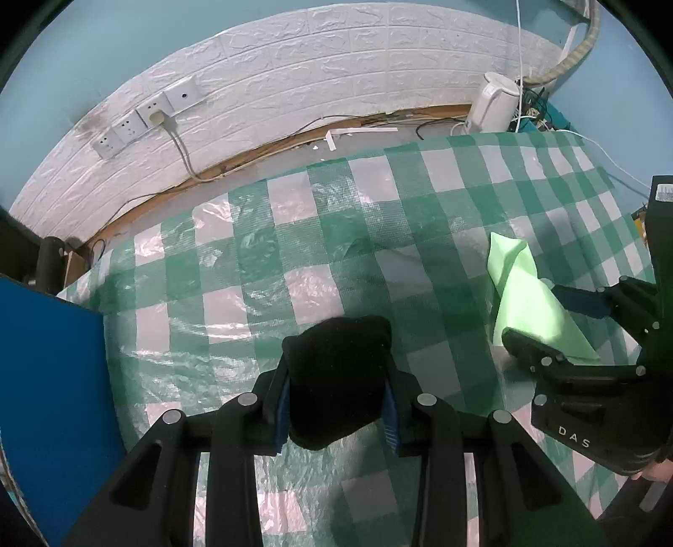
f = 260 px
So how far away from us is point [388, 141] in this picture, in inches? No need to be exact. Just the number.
27
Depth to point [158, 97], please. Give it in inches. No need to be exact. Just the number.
15
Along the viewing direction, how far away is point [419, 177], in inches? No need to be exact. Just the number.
7
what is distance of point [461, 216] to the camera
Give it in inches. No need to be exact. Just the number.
7
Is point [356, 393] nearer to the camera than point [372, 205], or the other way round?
point [356, 393]
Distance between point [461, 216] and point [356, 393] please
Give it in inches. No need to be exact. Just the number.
6
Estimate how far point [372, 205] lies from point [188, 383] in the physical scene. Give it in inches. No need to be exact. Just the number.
7
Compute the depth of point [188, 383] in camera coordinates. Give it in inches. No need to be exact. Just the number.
5
